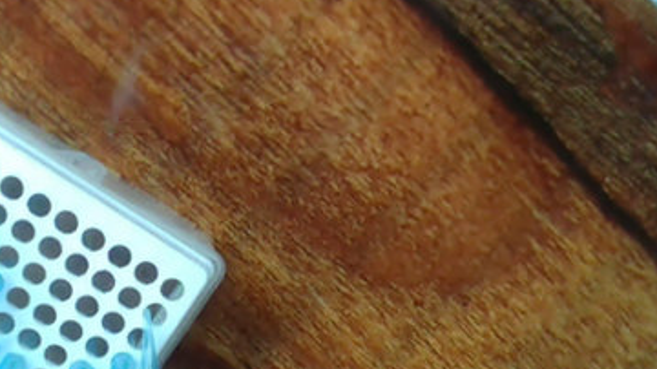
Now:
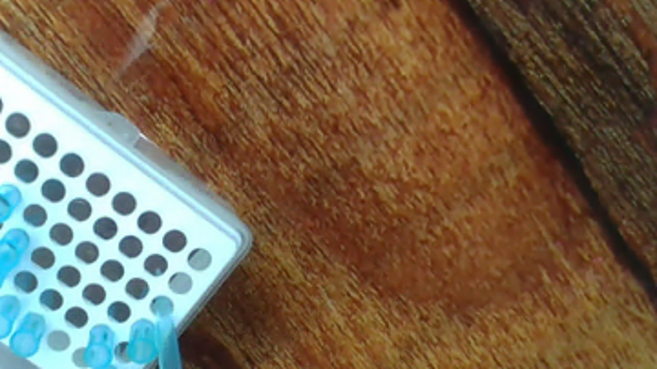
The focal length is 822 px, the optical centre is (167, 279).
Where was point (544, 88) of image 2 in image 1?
[501, 57]
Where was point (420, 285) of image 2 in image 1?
[409, 271]
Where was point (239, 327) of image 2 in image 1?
[234, 336]
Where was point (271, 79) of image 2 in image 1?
[226, 87]
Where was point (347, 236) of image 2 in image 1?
[328, 231]
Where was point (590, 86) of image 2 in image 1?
[547, 48]
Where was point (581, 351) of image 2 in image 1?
[586, 317]
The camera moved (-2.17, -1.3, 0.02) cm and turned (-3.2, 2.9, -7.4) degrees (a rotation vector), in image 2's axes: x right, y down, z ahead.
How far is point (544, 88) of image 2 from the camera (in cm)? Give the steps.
In image 1: (501, 57)
Lens distortion: small
Without the rotation = (501, 57) rotated by (3.2, -2.9, 7.4) degrees = (487, 54)
Shift in x = 487 - 544 = -57 px
Pixels from centre = 487 - 167 = 320 px
Depth = (focal length * move right - pixels from centre * move ahead) / shift = (822 * (-2.17) - 320 * 0.02) / (-57) = (-1783.74 - 6.4) / (-57) = -1790.14 / (-57) = 31.4 cm
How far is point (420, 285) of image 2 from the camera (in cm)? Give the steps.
In image 1: (409, 271)
Lens distortion: small
Without the rotation = (409, 271) rotated by (3.2, -2.9, 7.4) degrees = (367, 254)
Shift in x = 367 - 420 = -53 px
Pixels from centre = 367 - 167 = 200 px
Depth = (focal length * move right - pixels from centre * move ahead) / shift = (822 * (-2.17) - 200 * 0.02) / (-53) = (-1783.74 - 4) / (-53) = -1787.74 / (-53) = 33.7 cm
